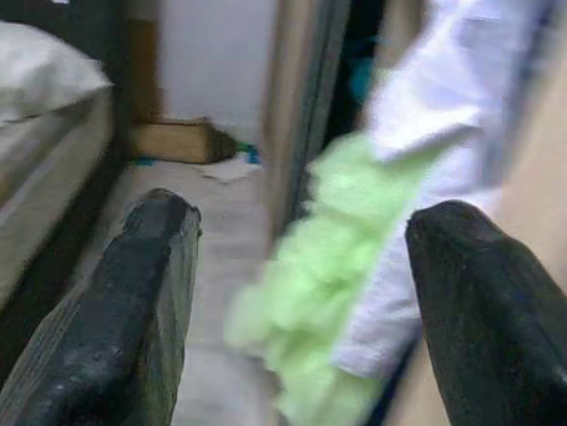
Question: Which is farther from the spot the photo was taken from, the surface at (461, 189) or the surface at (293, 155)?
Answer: Between the surface at (461, 189) and the surface at (293, 155), the greater distance from the camera belongs to the surface at (293, 155).

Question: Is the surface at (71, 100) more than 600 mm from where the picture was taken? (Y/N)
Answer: Y

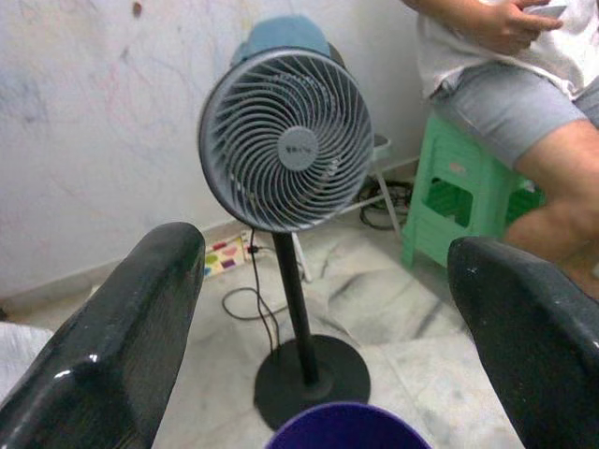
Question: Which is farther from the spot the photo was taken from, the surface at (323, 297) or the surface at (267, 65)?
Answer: Between the surface at (323, 297) and the surface at (267, 65), the greater distance from the camera belongs to the surface at (323, 297).

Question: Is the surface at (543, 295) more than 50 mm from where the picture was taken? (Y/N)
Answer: Y

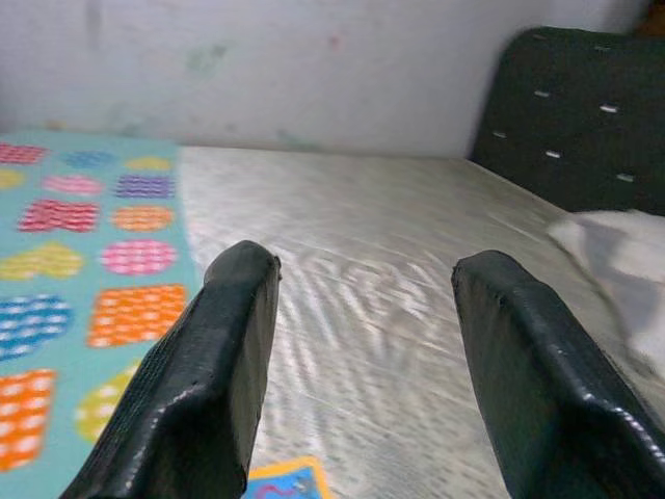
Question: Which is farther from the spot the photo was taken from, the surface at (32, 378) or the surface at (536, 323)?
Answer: Between the surface at (32, 378) and the surface at (536, 323), the greater distance from the camera belongs to the surface at (32, 378).

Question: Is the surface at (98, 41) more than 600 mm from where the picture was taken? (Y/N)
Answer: Y

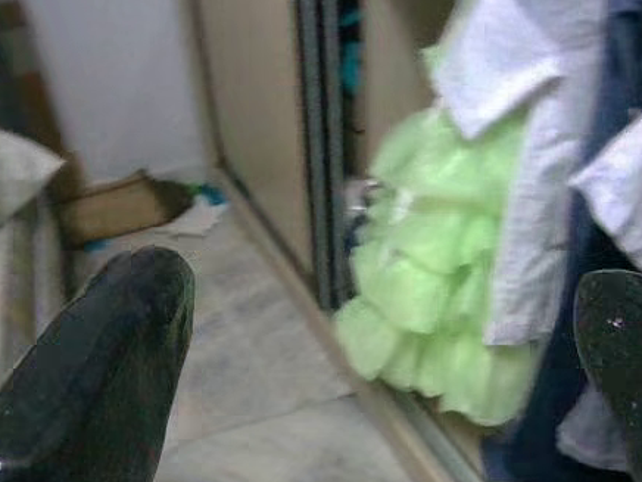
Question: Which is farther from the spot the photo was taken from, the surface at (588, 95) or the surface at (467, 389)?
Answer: Between the surface at (588, 95) and the surface at (467, 389), the greater distance from the camera belongs to the surface at (467, 389).

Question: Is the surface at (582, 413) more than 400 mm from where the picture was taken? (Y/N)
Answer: Y

